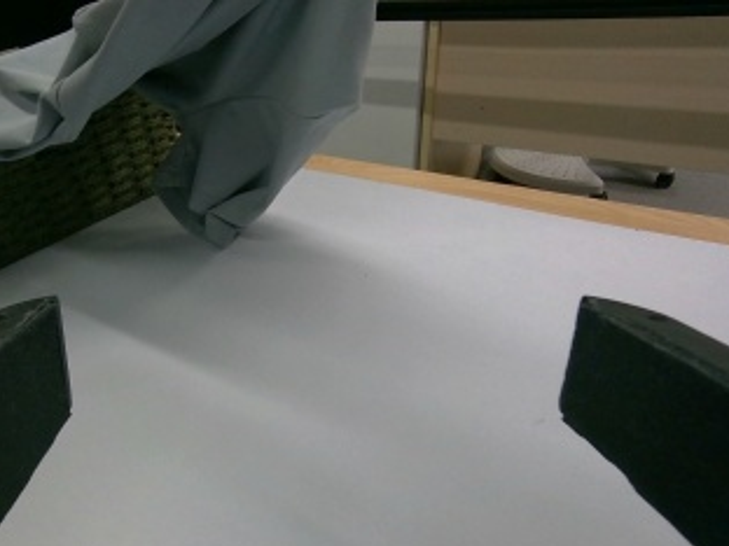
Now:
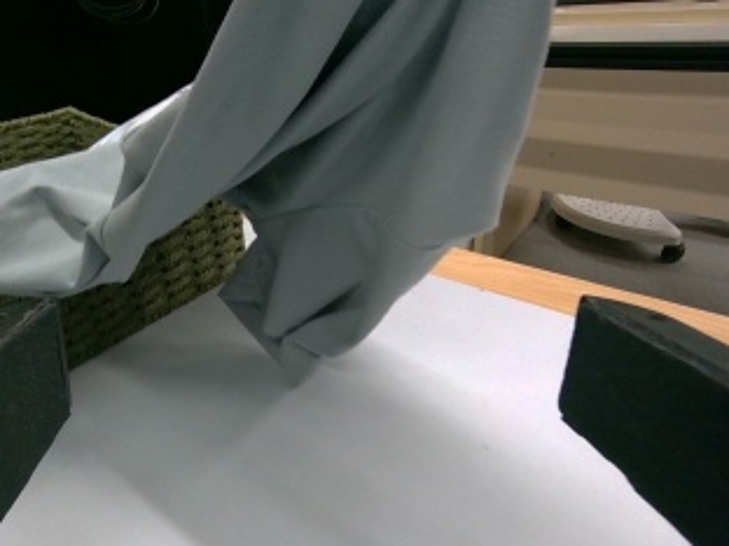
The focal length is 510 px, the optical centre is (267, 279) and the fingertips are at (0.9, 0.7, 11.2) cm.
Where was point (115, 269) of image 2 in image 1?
[67, 128]
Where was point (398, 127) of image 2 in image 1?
[292, 32]
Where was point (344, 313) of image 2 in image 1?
[257, 191]
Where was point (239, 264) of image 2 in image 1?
[168, 155]
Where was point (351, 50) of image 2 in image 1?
out of view
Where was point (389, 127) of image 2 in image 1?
[285, 31]
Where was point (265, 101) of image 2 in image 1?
out of view
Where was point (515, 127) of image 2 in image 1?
[365, 22]
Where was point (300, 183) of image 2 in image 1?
[217, 79]
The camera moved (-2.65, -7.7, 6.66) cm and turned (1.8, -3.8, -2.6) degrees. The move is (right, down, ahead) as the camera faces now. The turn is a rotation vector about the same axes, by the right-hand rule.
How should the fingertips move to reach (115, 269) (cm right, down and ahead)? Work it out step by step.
In image 1: (67, 128)
Lens distortion: small
Corrected for the turn = (67, 128) rotated by (-1.8, 3.8, 2.6) degrees = (113, 141)
Parallax in y = 141 - 269 = -128 px
Pixels from centre = 141 - 279 = -138 px
Depth = (focal length * move down - pixels from centre * move ahead) / parallax = (510 * (-7.7) - (-138) * 6.66) / (-128) = (-3927 - (-919.08)) / (-128) = -3007.92 / (-128) = 23.5 cm
Right of the camera = (x - centre x) * depth / focal length = (115 - 267) * 23.5 / 510 = -7.0 cm
Down from the camera = (y - centre y) * depth / focal length = (269 - 279) * 23.5 / 510 = -0.5 cm
Offset = (right, down, depth) - fingertips = (-7.0, -0.5, 23.5) - (0.9, 0.7, 11.2) = (-7.9, -1.2, 12.3) cm
Between the fingers? no
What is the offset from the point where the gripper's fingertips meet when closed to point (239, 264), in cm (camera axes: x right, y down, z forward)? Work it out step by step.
In image 1: (168, 155)
Lens distortion: small
Corrected for the turn = (168, 155) rotated by (-1.8, 3.8, 2.6) degrees = (209, 169)
Parallax in y = 169 - 264 = -95 px
Pixels from centre = 169 - 279 = -110 px
Depth = (focal length * move down - pixels from centre * move ahead) / parallax = (510 * (-7.7) - (-110) * 6.66) / (-95) = (-3927 - (-732.6)) / (-95) = -3194.4 / (-95) = 33.6 cm
Right of the camera = (x - centre x) * depth / focal length = (239 - 267) * 33.6 / 510 = -1.8 cm
Down from the camera = (y - centre y) * depth / focal length = (264 - 279) * 33.6 / 510 = -1.0 cm
Offset = (right, down, depth) - fingertips = (-1.8, -1.0, 33.6) - (0.9, 0.7, 11.2) = (-2.7, -1.7, 22.4) cm
Between the fingers? no
